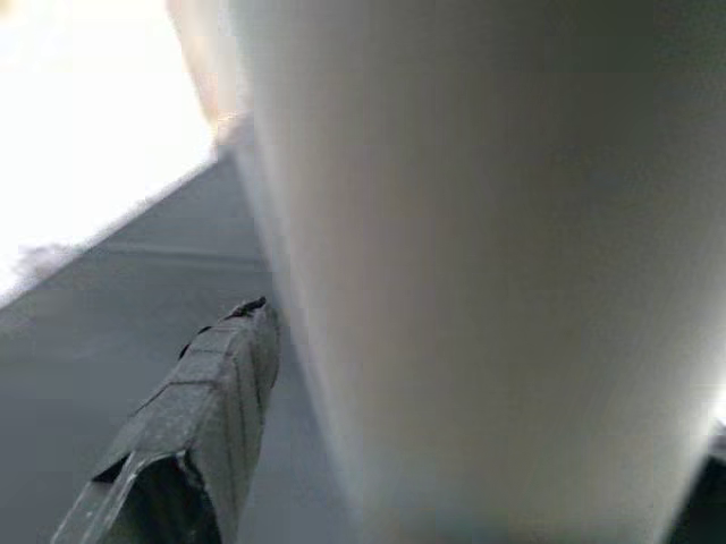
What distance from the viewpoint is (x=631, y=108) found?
3.2 cm

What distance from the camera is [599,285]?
0.133 ft

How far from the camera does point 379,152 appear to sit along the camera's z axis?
0.038 metres

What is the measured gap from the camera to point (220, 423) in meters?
0.067

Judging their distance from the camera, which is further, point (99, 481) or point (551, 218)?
point (99, 481)

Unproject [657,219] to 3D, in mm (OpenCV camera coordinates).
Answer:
(23, -4, 37)

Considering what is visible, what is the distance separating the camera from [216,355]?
77 mm

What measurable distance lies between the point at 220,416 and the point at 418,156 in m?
0.051

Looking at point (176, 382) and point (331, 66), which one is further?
point (176, 382)

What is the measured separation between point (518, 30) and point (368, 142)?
0.53 inches

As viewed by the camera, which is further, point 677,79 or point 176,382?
point 176,382

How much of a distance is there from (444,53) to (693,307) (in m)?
0.033

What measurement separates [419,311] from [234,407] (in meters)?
0.041

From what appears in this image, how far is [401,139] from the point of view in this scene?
0.119 ft

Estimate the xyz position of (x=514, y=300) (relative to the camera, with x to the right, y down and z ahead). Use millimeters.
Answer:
(14, 3, 42)

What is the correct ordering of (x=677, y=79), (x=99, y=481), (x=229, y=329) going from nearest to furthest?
(x=677, y=79), (x=99, y=481), (x=229, y=329)

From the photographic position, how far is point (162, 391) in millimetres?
70

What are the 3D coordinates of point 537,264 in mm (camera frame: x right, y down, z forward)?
(15, 0, 39)

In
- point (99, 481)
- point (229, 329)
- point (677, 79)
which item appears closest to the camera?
point (677, 79)

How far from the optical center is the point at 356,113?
36 mm

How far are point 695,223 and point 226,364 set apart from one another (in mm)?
65

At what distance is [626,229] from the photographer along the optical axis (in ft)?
0.122
